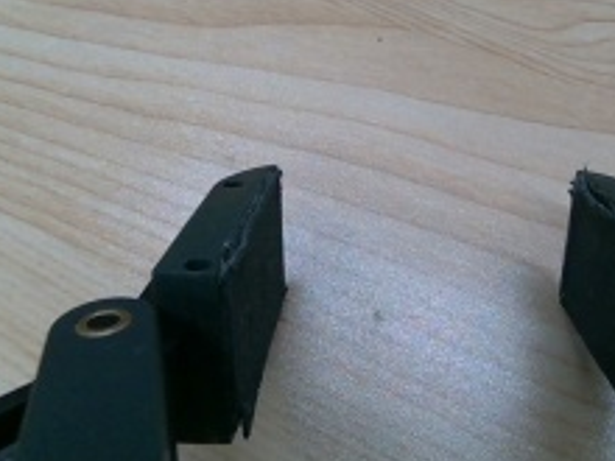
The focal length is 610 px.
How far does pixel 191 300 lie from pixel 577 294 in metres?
0.061

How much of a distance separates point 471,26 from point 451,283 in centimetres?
7.2

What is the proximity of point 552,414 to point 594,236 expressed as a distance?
0.031 metres

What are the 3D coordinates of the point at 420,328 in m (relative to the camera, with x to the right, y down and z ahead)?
(0.019, 0.017, 0.103)

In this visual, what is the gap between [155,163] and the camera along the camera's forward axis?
127 millimetres

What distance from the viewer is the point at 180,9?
0.154 m

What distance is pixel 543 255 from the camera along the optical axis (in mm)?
109

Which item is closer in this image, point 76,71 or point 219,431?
point 219,431

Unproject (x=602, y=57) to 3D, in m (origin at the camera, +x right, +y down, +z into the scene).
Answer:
(0.070, -0.041, 0.136)

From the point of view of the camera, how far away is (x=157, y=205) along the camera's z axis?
122 millimetres

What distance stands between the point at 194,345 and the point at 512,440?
52 mm

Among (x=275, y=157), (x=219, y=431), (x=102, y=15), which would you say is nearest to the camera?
(x=219, y=431)

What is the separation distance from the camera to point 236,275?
0.072 meters

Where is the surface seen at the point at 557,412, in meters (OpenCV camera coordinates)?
(0.040, 0.029, 0.094)

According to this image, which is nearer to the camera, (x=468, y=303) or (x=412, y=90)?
(x=468, y=303)

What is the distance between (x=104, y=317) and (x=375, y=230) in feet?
0.189

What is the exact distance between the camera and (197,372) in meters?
0.073

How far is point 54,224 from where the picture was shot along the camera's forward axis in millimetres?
121

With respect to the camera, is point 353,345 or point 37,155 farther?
point 37,155

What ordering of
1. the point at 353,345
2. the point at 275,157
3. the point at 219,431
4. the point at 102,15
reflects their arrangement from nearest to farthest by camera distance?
the point at 219,431, the point at 353,345, the point at 275,157, the point at 102,15

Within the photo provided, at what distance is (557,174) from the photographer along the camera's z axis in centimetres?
11.8

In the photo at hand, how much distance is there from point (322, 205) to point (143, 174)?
0.121 feet

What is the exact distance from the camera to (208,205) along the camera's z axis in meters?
0.084
